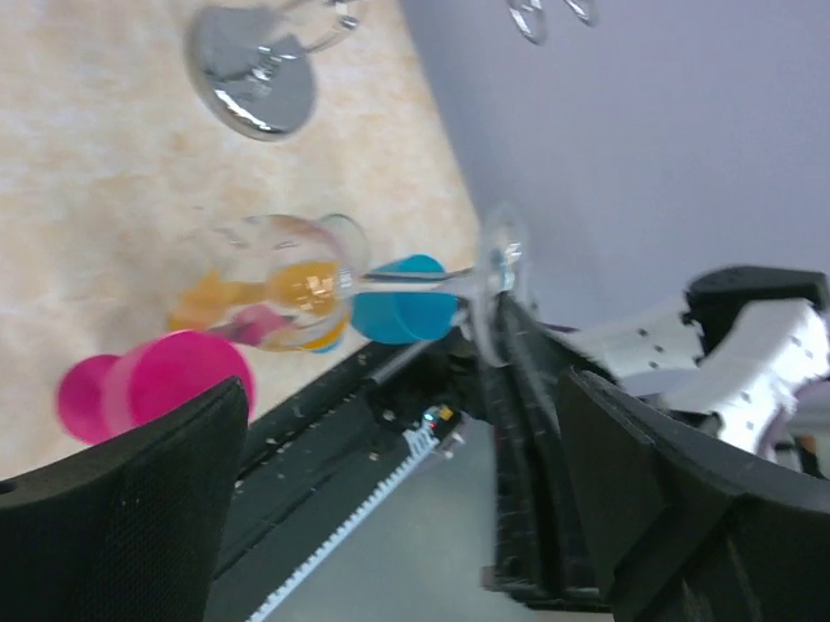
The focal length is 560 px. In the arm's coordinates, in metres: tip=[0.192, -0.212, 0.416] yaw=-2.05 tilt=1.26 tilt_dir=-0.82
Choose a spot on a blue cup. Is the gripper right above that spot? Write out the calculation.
Blue cup: at (402, 318)
Spot straight below the gripper: (36, 426)
Offset right in the picture ~ 0.233 m
Offset up in the picture ~ 0.098 m
Picture right, in the arm's axes = (cos(yaw), sin(yaw)) = (cos(-2.05), sin(-2.05)) = (-0.461, -0.887)
Picture up, in the arm's axes = (-sin(yaw), cos(yaw)) = (0.887, -0.461)
Move = offset right * picture right + offset up * picture up = 0.233 * (-0.461, -0.887) + 0.098 * (0.887, -0.461) = (-0.020, -0.252) m
Goal = tip + move = (0.192, -0.212) + (-0.020, -0.252) = (0.172, -0.464) m
Distance to move = sqrt((-0.020)**2 + (-0.252)**2) = 0.253 m
Lined up (within 0.02 m)? 0.253 >= 0.02, so no
